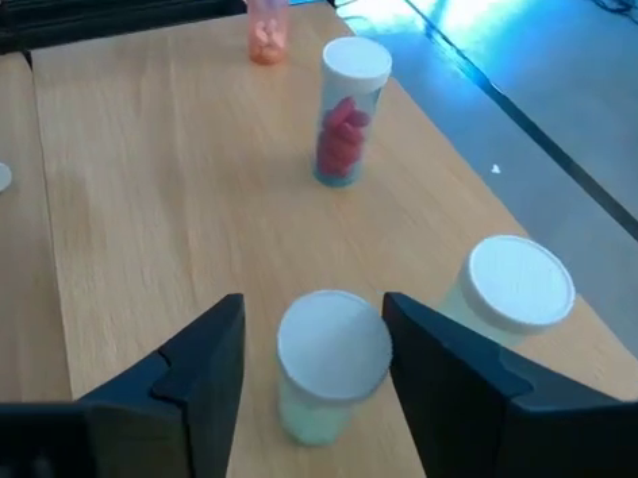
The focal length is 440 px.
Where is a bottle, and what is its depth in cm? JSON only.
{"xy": [262, 47], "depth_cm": 25.6}
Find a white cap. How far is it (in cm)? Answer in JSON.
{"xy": [356, 58], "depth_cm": 16.6}
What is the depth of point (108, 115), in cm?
22.8
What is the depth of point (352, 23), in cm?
210.4
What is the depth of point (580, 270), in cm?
135.4
